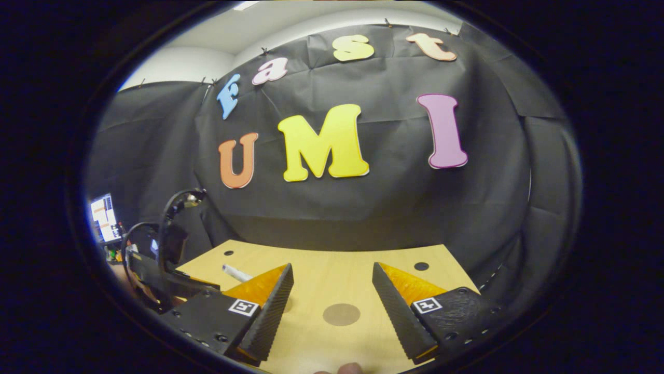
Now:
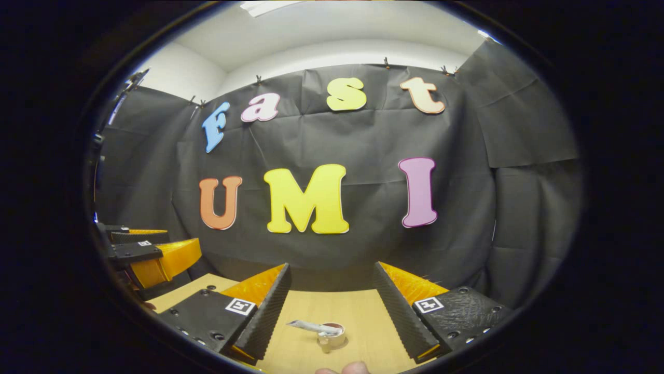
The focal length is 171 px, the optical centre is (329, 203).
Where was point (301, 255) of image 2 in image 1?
[319, 204]
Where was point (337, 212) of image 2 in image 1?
[355, 152]
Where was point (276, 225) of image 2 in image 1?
[292, 173]
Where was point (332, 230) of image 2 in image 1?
[351, 173]
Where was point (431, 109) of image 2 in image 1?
[443, 57]
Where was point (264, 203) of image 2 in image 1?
[280, 152]
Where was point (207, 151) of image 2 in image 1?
[224, 118]
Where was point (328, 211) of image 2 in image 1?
[345, 151]
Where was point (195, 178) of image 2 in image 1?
[214, 144]
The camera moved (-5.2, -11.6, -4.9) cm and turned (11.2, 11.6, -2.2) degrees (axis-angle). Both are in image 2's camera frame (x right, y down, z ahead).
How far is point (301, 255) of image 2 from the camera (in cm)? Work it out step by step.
Match in image 1: (319, 204)
Lens distortion: too large to triangulate
Depth by eye ~ 66.3 cm
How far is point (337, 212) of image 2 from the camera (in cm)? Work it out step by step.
Match in image 1: (355, 152)
Lens distortion: too large to triangulate
Depth by eye ~ 64.3 cm
